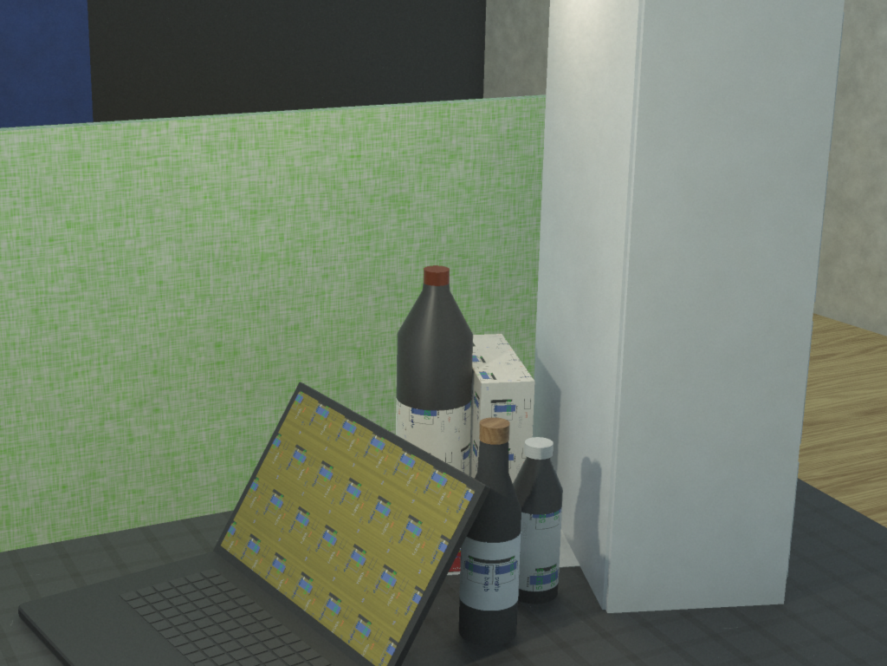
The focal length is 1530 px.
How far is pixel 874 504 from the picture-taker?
3.54 metres

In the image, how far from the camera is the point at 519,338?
7.840ft

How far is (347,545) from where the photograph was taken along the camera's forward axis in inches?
61.75

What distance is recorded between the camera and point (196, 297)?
6.965ft

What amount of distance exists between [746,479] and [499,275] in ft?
2.65

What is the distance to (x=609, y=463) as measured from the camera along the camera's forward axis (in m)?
1.59

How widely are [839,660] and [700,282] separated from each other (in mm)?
407

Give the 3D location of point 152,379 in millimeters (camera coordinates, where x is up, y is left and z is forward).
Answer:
(-64, 404, 2128)

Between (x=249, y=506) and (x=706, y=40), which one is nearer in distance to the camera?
(x=706, y=40)

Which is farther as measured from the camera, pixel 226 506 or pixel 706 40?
pixel 226 506

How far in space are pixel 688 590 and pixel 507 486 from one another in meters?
0.26

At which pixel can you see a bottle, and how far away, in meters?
[492,547], 1.523 meters

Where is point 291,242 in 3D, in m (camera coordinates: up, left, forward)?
(0.128, 0.215, 2.165)

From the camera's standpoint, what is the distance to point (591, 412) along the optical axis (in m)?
1.66

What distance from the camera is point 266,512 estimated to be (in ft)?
5.52

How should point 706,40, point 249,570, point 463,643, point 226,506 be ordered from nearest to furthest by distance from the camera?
1. point 706,40
2. point 463,643
3. point 249,570
4. point 226,506

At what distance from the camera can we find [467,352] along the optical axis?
175.5 cm

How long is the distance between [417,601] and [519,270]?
3.159ft
